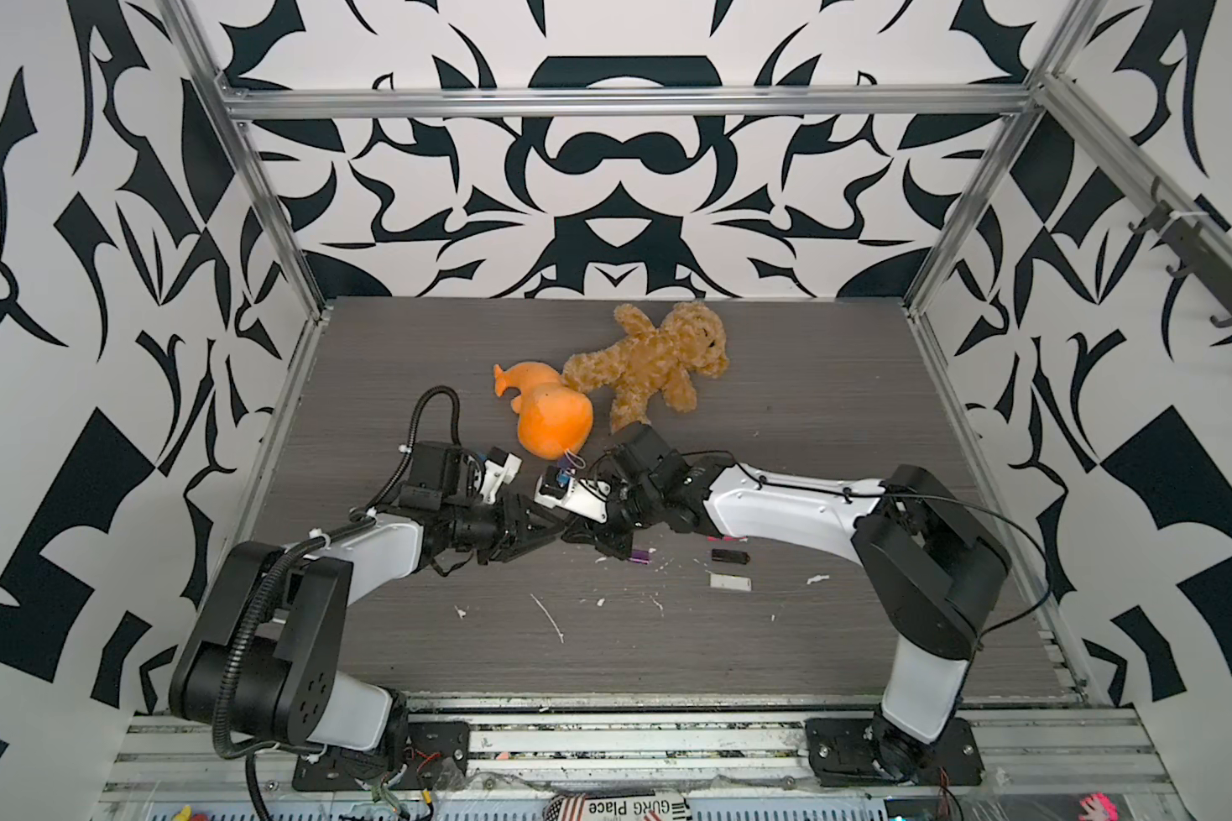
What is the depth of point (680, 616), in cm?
86.3
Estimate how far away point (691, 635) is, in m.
0.848
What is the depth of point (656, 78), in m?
0.937
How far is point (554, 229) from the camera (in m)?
1.148
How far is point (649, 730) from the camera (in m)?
0.783
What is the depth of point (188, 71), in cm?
88.6
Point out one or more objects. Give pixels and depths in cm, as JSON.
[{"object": "orange plush fish toy", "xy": [556, 418], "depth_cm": 96.2}, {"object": "brown teddy bear", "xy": [666, 355], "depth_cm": 106.1}, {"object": "white paper tag", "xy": [744, 583], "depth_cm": 88.5}]
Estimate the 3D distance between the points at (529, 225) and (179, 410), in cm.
61.7
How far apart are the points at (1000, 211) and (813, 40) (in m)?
0.448
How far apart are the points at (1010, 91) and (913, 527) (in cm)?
77.3
